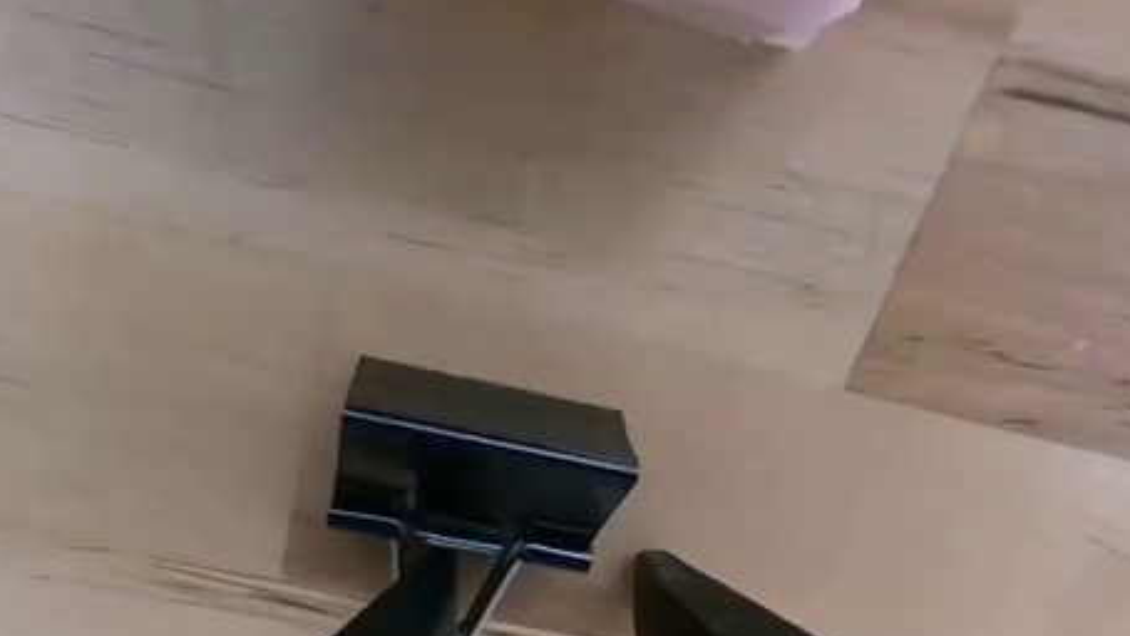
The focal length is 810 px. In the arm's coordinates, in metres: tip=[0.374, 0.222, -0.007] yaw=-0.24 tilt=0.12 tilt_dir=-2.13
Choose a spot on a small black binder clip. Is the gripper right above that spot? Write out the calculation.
Small black binder clip: pixel (488, 458)
Spot straight below the gripper: (558, 570)
Gap right in the picture ≈ -0.010 m
Gap up in the picture ≈ 0.022 m
Picture right, in the arm's axes = (cos(yaw), sin(yaw)) = (cos(-0.24), sin(-0.24)) = (0.971, -0.238)
Picture up, in the arm's axes = (-sin(yaw), cos(yaw)) = (0.238, 0.971)
Move = gap right × picture right + gap up × picture up = -0.010 × (0.971, -0.238) + 0.022 × (0.238, 0.971) = (-0.004, 0.024) m
Goal = tip + move = (0.374, 0.222) + (-0.004, 0.024) = (0.370, 0.246) m
Length of the move = √((-0.004)² + 0.024²) = 0.024 m
Lined up (within 0.02 m)? 0.024 ≥ 0.02, so no
